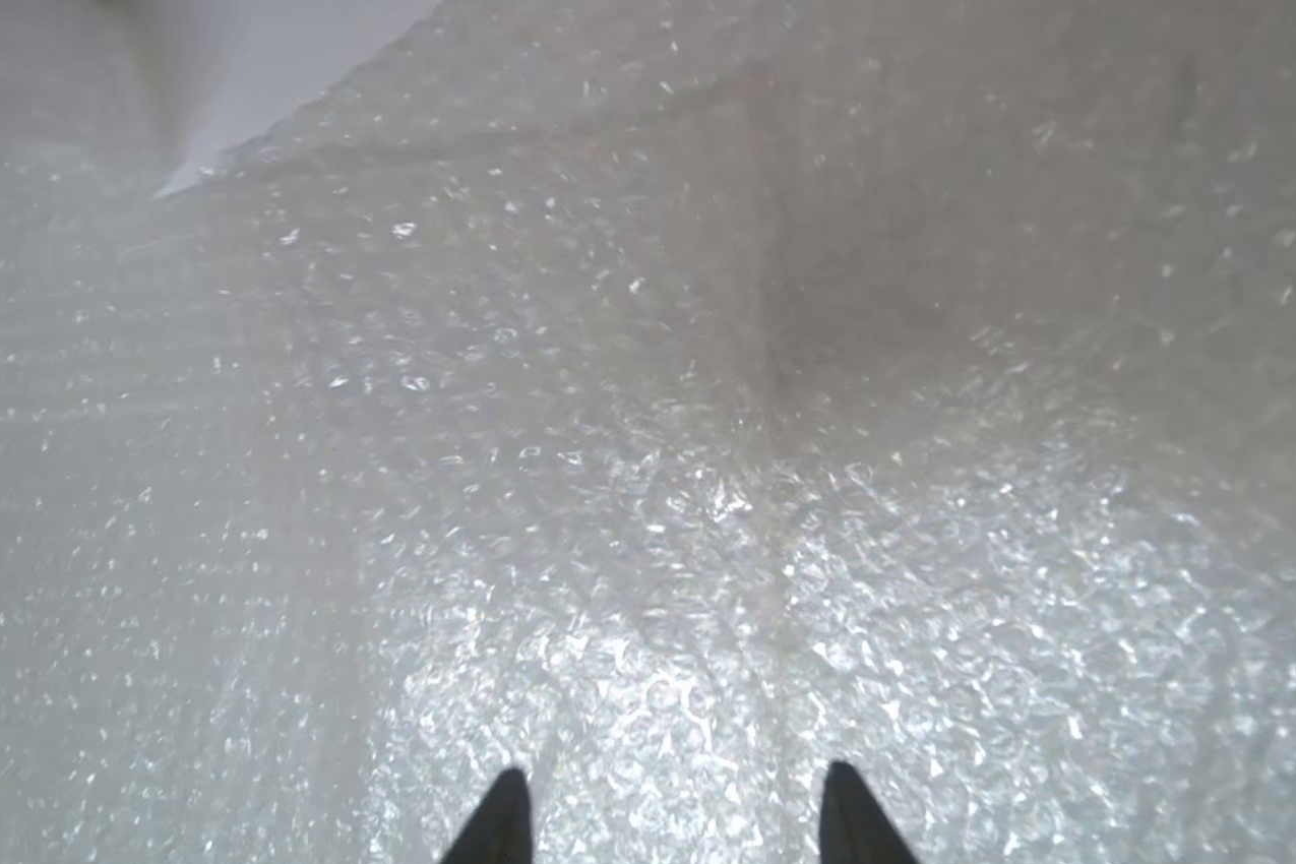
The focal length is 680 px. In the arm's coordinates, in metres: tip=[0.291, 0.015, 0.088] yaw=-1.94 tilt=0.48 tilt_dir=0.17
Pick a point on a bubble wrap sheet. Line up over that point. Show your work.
Bubble wrap sheet: pixel (917, 335)
Spot straight below the gripper: (743, 626)
Gap right in the picture: about 0.038 m
Gap up in the picture: about 0.066 m
Picture right, in the arm's axes = (cos(yaw), sin(yaw)) = (cos(-1.94), sin(-1.94)) = (-0.361, -0.933)
Picture up, in the arm's axes = (-sin(yaw), cos(yaw)) = (0.933, -0.361)
Move = gap right * picture right + gap up * picture up = 0.038 * (-0.361, -0.933) + 0.066 * (0.933, -0.361) = (0.048, -0.059) m
New position = tip + move = (0.291, 0.015) + (0.048, -0.059) = (0.339, -0.044) m
Distance to move = sqrt(0.048^2 + (-0.059)^2) = 0.076 m
Lined up before the move (within 0.02 m)? 0.076 >= 0.02, so no
